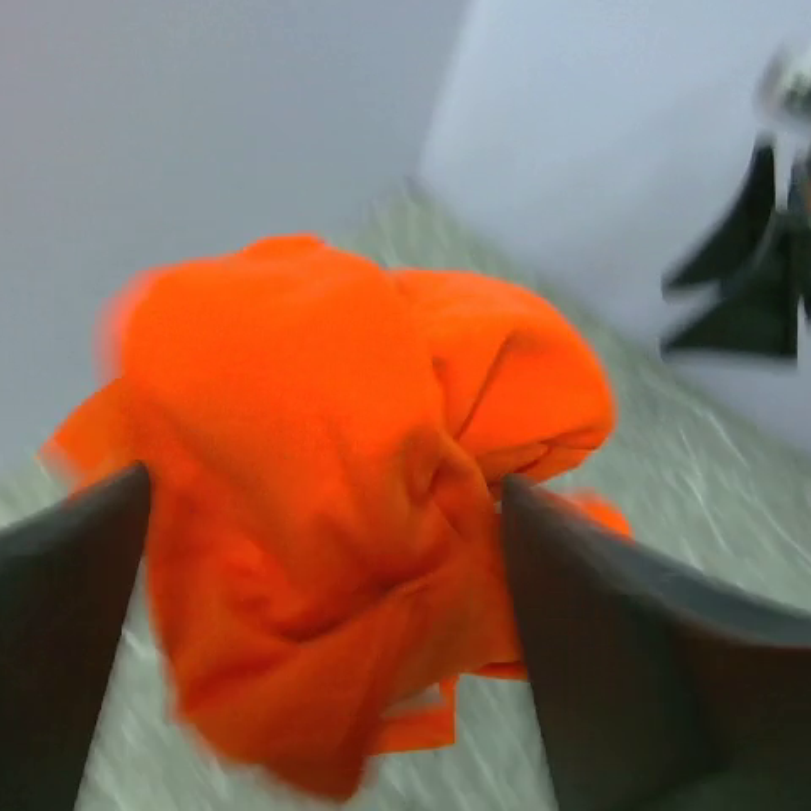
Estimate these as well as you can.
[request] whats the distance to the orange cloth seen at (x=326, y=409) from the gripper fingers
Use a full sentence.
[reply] From the end effector fingertips to the orange cloth seen at (x=326, y=409) it is 2.5 cm.
